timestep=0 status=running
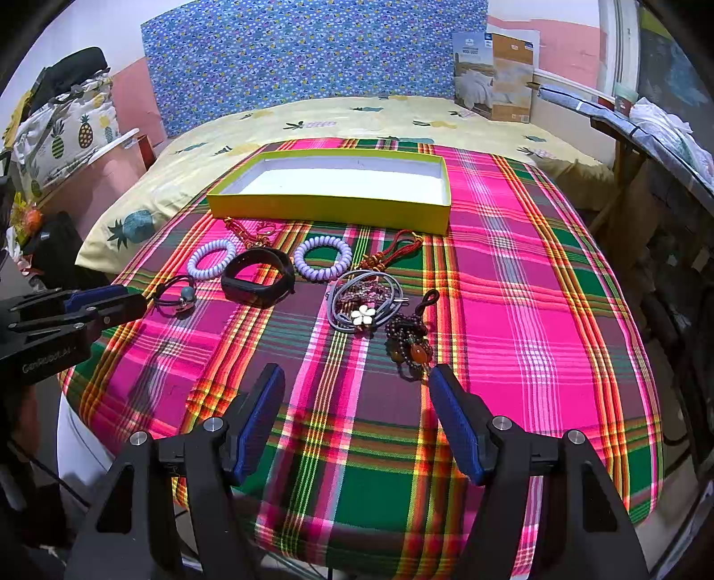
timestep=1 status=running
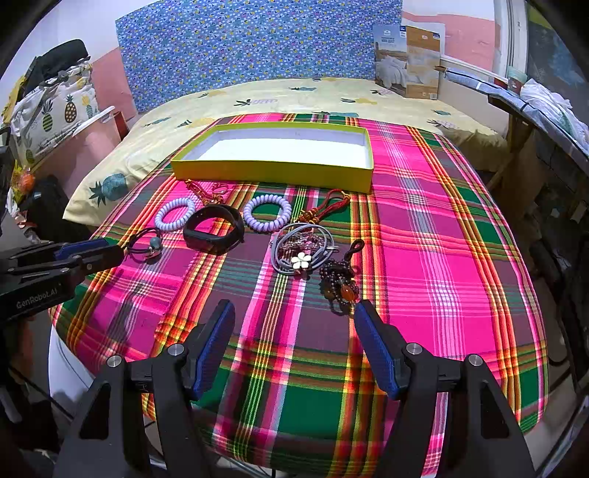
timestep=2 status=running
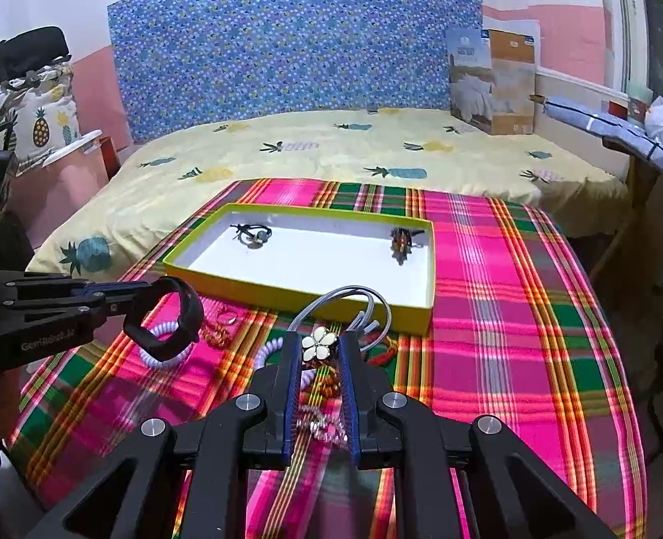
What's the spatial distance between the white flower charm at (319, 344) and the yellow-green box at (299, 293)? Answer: 5.6in.
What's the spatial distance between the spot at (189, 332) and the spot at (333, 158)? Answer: 31.8in.
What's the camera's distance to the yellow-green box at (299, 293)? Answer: 10.4in.
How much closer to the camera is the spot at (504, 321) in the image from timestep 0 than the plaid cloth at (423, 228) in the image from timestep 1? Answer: 1.2in.
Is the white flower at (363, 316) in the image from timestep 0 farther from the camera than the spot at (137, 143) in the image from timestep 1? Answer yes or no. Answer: No.
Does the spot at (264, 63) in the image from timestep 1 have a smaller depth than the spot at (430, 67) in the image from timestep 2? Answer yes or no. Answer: Yes.
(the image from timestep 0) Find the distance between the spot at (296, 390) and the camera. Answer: 6.3in.
